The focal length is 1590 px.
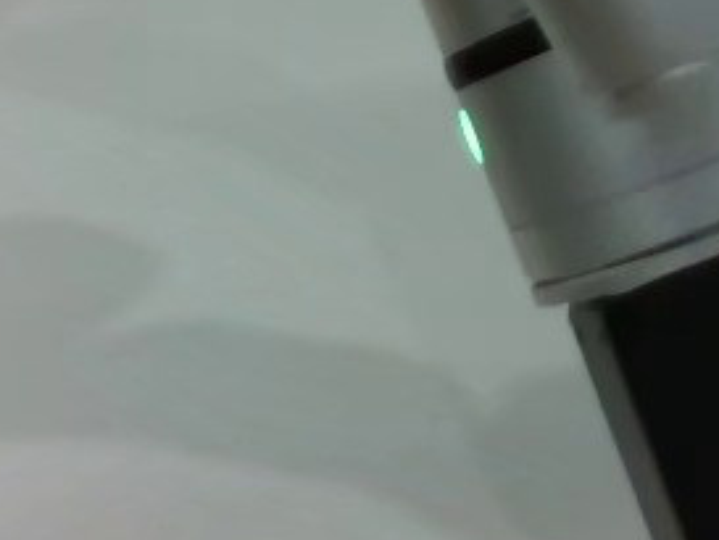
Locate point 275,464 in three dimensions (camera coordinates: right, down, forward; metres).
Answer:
(-0.024, 0.055, 0.451)

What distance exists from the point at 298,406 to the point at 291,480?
0.032 metres

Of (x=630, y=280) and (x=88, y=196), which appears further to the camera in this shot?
(x=88, y=196)

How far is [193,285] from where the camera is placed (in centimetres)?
52.5

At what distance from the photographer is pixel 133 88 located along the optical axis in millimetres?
643

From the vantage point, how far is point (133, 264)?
1.761 feet

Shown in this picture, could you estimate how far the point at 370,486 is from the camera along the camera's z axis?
44.3 cm

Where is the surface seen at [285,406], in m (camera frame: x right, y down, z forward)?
(-0.022, 0.040, 0.472)

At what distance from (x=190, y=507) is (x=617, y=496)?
0.382 feet

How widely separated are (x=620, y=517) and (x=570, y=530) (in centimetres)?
1.5

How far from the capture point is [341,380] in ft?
1.583

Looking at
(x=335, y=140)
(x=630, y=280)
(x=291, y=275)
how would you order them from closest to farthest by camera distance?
(x=630, y=280) → (x=291, y=275) → (x=335, y=140)

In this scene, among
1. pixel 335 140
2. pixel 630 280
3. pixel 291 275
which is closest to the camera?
pixel 630 280

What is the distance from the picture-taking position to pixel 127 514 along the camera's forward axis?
1.427 ft

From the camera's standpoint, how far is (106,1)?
0.713 m

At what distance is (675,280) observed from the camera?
0.267 meters

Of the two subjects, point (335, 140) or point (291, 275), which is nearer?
point (291, 275)

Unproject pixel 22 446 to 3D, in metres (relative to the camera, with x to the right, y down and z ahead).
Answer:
(-0.096, 0.050, 0.459)

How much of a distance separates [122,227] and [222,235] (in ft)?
0.116

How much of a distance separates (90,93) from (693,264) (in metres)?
0.413

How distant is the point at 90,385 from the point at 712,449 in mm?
254

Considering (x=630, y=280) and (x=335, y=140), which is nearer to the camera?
(x=630, y=280)

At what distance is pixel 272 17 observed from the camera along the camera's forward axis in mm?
697
